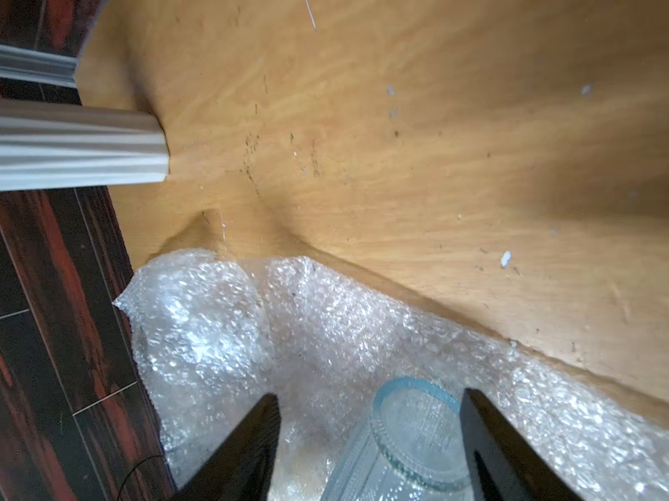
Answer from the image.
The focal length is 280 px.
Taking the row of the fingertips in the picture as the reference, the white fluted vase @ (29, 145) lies above it.
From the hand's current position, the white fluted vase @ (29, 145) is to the left.
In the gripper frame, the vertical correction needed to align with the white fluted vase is 2.0 inches up.
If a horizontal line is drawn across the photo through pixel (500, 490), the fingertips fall above it.
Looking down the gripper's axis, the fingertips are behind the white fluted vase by 8.5 inches.
